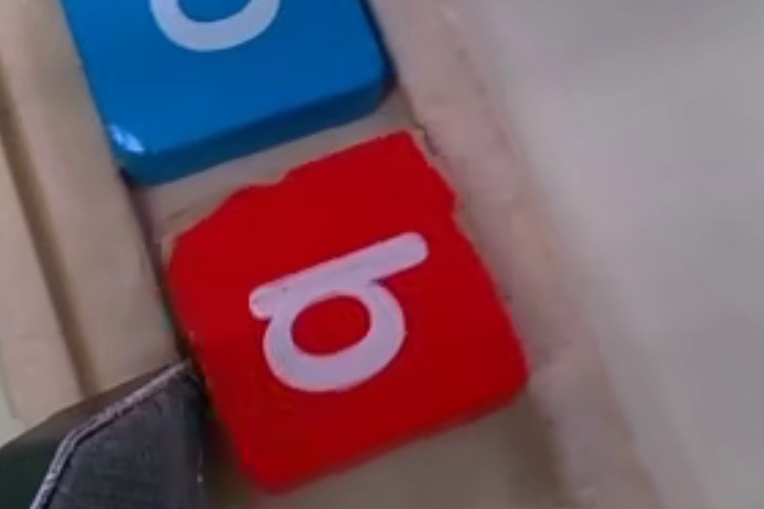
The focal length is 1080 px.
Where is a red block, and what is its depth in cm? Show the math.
Position in the image: (349, 329)
Opposite edges: (200, 366), (477, 255)
Size in the image = √((477 - 200)² + (366 - 255)²) = 298 px
Actual size ≈ 3.0 cm
Depth = focal length · actual size / size in the image = 1080 · 3.0 / 298 = 10.9 cm
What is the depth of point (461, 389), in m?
0.107
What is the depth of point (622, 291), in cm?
12.0
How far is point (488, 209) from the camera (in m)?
0.117
